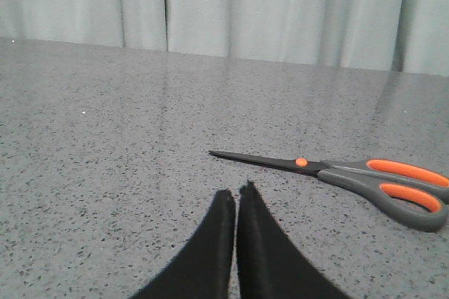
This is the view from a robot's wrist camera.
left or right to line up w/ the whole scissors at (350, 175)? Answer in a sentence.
Relative to the end effector, the whole scissors at (350, 175) falls on the right.
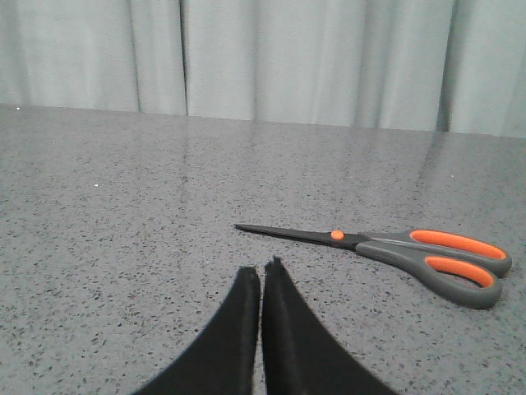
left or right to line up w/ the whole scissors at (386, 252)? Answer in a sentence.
Relative to the end effector, the whole scissors at (386, 252) falls on the right.
